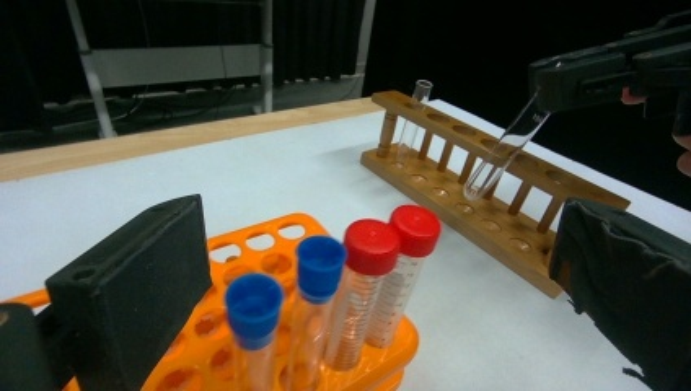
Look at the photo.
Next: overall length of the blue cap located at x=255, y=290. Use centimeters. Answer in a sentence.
Judging from the image, the blue cap located at x=255, y=290 is about 2.2 cm long.
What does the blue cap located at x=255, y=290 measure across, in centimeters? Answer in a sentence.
To fit around the blue cap located at x=255, y=290, the fingers should spread 1.4 cm.
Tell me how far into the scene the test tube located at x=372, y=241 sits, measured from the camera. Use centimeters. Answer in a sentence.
The distance between the lens and the test tube located at x=372, y=241 is 12.6 cm.
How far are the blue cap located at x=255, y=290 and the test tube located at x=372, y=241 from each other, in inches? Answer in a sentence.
Measured in 3D, the distance from the blue cap located at x=255, y=290 to the test tube located at x=372, y=241 is 1.7 in.
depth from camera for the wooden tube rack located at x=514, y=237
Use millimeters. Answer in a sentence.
The distance from the camera to the wooden tube rack located at x=514, y=237 is 318 mm.
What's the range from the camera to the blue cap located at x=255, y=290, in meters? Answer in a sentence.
From the viewpoint of this photo, the blue cap located at x=255, y=290 is 0.103 m away.
